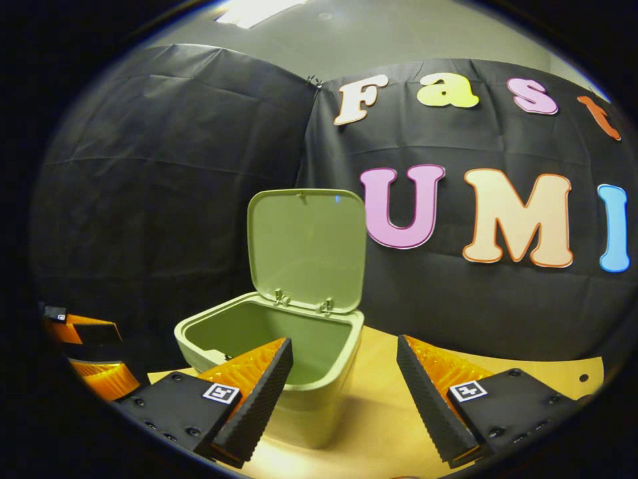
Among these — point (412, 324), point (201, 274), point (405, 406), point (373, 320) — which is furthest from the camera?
point (201, 274)

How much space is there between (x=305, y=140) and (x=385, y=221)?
2.378ft

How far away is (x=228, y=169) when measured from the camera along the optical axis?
0.818m

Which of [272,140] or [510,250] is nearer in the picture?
[510,250]

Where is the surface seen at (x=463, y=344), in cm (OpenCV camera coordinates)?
(40.8, 33.1, 45.4)

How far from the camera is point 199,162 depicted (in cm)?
80.3

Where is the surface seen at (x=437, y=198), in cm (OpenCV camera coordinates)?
(33.8, -14.4, 55.9)

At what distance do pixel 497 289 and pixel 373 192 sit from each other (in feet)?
1.677

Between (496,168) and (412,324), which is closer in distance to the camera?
(496,168)

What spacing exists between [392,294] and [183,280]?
3.035 ft

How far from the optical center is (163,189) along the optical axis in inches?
32.34

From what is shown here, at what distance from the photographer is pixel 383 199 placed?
67.2 centimetres

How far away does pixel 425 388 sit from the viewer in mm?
70

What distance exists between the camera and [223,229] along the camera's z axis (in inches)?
32.92

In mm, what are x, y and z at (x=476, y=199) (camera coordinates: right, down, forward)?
(419, -138, 475)

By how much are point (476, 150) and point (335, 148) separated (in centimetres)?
57.9

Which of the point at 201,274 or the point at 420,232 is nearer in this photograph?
the point at 420,232

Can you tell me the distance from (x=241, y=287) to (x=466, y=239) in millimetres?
861

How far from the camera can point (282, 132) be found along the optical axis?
3.217 feet

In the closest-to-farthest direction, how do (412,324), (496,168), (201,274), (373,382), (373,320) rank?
(373,382)
(496,168)
(412,324)
(373,320)
(201,274)

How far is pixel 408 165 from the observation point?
2.070ft

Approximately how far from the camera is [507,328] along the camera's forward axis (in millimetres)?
369

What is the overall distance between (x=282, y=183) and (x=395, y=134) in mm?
562
